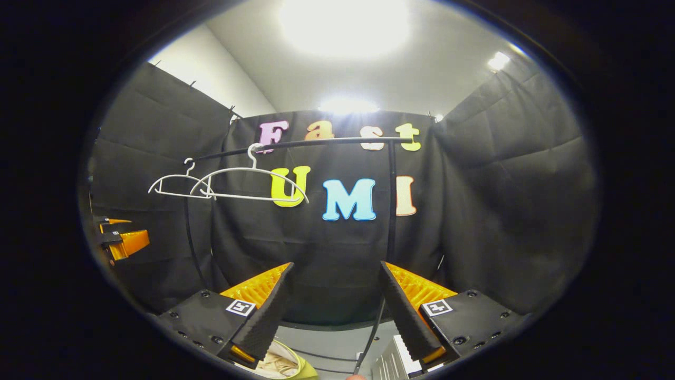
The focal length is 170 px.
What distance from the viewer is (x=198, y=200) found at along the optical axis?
92.7 centimetres

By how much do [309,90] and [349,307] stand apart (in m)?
3.224

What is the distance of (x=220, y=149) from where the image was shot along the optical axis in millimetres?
1171

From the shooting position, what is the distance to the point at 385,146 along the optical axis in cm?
116.2

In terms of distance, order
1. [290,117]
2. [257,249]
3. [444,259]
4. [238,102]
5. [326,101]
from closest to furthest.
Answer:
1. [444,259]
2. [257,249]
3. [290,117]
4. [238,102]
5. [326,101]

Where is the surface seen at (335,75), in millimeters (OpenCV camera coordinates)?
(-58, -2032, 1954)

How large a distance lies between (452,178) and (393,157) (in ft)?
2.645

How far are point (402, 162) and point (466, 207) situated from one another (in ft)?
1.857

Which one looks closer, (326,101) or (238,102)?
(238,102)

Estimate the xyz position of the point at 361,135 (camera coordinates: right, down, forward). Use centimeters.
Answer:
(16.8, -49.3, 118.6)

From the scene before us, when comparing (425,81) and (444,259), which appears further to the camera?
(425,81)

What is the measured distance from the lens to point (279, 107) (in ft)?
9.068

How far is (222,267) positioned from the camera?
3.104 feet

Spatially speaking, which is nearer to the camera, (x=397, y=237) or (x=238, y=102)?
(x=397, y=237)

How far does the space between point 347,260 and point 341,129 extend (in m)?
1.071

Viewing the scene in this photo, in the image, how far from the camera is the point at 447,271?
2.626 feet

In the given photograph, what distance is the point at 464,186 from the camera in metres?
0.833

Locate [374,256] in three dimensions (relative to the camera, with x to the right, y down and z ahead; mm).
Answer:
(228, 460, 1011)

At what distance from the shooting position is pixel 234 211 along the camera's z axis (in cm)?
105.0

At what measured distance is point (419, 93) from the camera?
2163 millimetres

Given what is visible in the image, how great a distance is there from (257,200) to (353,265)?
2.687 feet

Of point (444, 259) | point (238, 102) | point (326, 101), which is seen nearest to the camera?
point (444, 259)

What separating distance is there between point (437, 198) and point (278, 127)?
1.359 meters
